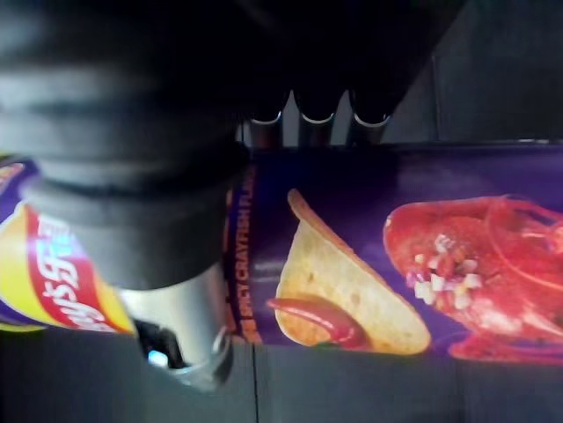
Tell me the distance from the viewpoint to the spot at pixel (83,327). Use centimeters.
It's roughly 10.0 centimeters from the lens.
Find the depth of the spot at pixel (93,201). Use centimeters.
4.8 centimeters or so.
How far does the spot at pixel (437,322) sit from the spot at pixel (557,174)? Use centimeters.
Straight line: 5.3 centimeters.
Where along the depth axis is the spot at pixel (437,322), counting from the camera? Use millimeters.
Estimated at 75 millimeters.
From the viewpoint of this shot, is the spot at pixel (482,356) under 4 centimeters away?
no
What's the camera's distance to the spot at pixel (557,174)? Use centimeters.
7.3 centimeters.
